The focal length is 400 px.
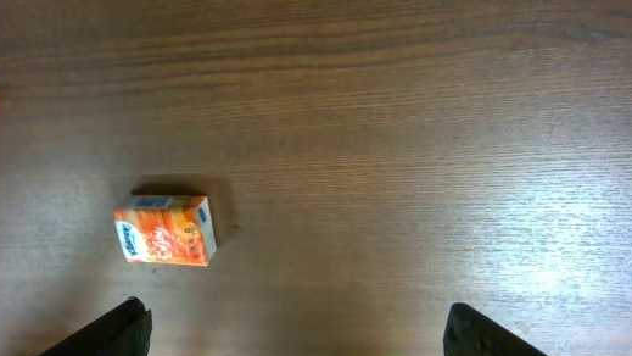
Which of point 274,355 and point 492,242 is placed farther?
point 274,355

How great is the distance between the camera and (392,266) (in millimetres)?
321

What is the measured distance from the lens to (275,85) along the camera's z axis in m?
0.271

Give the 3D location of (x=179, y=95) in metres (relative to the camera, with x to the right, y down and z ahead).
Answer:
(-0.100, -0.060, 0.283)

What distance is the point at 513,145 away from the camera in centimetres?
26.8

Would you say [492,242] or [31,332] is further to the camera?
[31,332]

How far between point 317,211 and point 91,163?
191mm

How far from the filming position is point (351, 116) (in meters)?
0.274

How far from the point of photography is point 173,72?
0.276 metres

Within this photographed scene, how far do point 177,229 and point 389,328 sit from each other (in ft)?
0.657

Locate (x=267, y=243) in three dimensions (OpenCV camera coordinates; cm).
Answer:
(-4.1, 5.4, 32.8)

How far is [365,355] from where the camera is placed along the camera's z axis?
1.202ft

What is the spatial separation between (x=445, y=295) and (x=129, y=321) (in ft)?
0.953

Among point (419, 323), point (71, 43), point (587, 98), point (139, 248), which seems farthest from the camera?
point (419, 323)

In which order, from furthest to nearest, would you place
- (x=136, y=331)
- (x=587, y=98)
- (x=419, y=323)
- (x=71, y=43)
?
1. (x=419, y=323)
2. (x=71, y=43)
3. (x=587, y=98)
4. (x=136, y=331)

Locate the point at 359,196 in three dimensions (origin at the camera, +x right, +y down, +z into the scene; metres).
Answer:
(0.032, 0.014, 0.299)

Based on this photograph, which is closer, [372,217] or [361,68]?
[361,68]

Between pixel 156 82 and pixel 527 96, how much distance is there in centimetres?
25.1

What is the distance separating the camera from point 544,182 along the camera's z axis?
27.6cm

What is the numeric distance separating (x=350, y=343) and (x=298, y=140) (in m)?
0.198

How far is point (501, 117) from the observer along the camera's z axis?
26.2cm

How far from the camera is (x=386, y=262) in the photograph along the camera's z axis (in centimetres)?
32.0

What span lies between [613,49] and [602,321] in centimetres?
20.8
